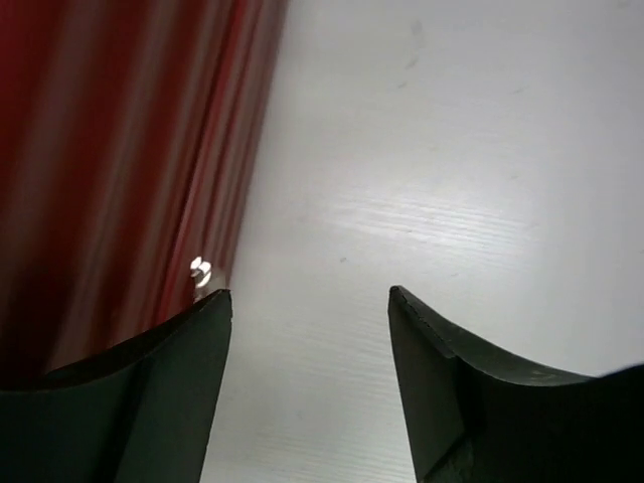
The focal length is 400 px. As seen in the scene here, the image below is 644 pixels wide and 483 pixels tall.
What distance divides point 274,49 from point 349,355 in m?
0.26

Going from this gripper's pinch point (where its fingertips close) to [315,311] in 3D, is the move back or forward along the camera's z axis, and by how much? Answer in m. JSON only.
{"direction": "forward", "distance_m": 0.157}

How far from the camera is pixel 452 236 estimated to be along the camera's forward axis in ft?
1.02

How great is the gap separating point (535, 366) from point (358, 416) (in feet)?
0.80

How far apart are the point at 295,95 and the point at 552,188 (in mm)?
222

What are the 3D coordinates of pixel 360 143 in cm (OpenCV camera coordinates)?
(3.0, -8.2, 32.3)

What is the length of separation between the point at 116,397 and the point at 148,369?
1.2 centimetres

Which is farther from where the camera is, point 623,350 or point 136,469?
point 623,350

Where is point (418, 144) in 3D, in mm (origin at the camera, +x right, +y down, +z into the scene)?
(76, -81, 322)

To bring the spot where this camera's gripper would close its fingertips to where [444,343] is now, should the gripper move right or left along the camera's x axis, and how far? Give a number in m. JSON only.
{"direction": "right", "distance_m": 0.032}

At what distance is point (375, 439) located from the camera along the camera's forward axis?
29.2cm

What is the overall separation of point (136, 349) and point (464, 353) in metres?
0.07

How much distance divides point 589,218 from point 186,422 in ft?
1.08

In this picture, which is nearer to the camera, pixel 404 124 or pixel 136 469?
pixel 136 469

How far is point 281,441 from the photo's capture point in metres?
0.29

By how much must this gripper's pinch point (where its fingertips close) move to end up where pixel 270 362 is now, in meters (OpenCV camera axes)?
(-0.036, 0.070, 0.152)

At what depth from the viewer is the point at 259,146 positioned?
325 mm

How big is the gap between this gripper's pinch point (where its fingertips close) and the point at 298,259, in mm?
163

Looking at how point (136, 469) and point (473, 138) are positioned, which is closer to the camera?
point (136, 469)

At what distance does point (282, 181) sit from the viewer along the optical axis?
32.0 cm

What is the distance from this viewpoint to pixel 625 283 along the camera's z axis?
30.3cm

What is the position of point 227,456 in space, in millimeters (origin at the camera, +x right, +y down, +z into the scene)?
(-71, 157, 293)

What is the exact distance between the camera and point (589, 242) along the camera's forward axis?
30.8 centimetres

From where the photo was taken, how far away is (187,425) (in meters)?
0.10

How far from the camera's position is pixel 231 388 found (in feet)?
0.98
